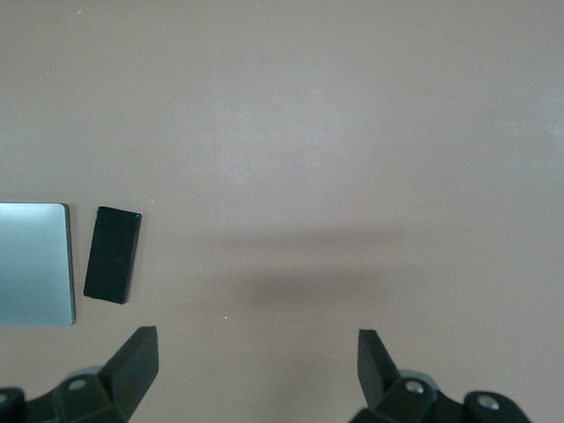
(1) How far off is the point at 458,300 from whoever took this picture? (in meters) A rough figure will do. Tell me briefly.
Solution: The point at 458,300 is at a depth of 0.58 m.
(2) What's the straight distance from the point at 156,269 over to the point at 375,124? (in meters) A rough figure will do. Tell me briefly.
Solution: Measured point to point, the point at 156,269 and the point at 375,124 are 0.44 m apart.
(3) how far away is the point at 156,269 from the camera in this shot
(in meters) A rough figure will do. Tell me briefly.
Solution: The point at 156,269 lies at roughly 0.58 m from the camera.
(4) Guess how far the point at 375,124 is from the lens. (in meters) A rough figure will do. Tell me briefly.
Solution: The camera sees the point at 375,124 at a depth of 0.55 m.
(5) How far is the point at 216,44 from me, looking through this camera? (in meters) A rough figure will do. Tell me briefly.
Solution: The point at 216,44 lies at roughly 0.54 m from the camera.
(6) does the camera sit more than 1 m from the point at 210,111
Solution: No.
